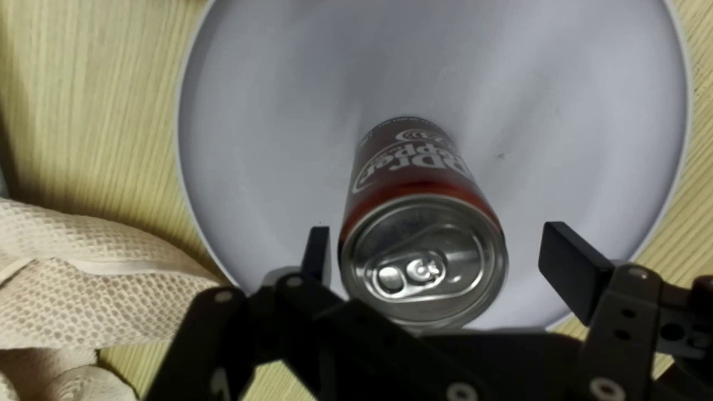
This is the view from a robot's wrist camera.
How far into the scene is point 397,42, counting from the camera? Answer in a sentence.
Along the camera's viewing axis, point 397,42 is 20.3 centimeters out.
please estimate depth for point 454,296
Answer in a sentence.
Along the camera's viewing axis, point 454,296 is 13.7 centimeters out.
What depth would a depth sensor at the camera report for point 688,194? Answer in a sentence.
Looking through the camera, point 688,194 is about 23.2 centimeters away.
Guess how far point 591,200 is from the lens. Answer in a sentence.
The distance between the lens and point 591,200 is 23.1 centimeters.
